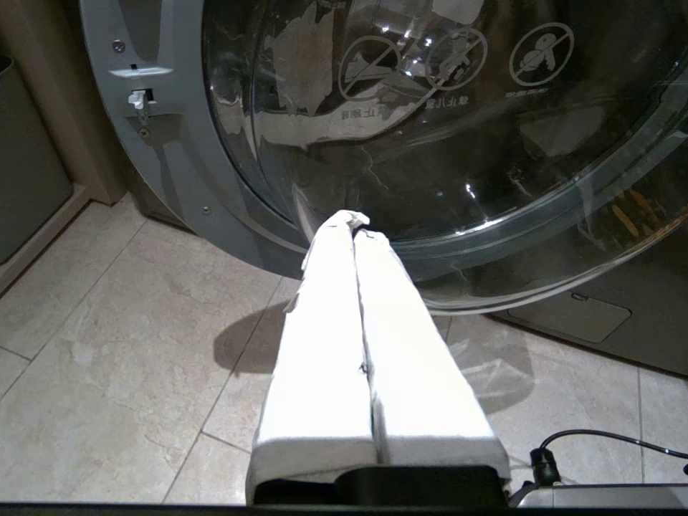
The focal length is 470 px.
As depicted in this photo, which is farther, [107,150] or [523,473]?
[107,150]

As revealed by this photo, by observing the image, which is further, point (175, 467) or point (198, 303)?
point (198, 303)

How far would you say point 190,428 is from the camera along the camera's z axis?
0.757m

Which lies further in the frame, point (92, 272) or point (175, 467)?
point (92, 272)

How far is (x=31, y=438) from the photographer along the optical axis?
0.725 m

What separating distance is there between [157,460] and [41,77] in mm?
684

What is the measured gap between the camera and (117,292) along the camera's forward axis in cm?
91.6

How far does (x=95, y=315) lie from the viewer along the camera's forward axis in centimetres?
87.7

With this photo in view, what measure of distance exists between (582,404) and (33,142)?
1.117 m

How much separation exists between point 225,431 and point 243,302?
258 millimetres

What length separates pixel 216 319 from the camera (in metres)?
0.891

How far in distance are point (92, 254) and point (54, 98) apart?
0.328 metres

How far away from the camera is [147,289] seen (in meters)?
0.924

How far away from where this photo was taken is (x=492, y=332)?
0.915m

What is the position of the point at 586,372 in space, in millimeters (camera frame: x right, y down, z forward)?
(438, 208, 876)

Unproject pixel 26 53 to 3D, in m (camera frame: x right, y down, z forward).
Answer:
(-0.532, -0.344, 0.741)

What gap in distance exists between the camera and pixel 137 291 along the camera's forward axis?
0.919m

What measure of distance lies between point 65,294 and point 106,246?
0.138m

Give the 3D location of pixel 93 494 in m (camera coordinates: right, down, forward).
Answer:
(-0.387, 0.366, 0.683)

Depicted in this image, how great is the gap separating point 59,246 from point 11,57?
393 mm

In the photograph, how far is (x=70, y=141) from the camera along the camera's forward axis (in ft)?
2.919
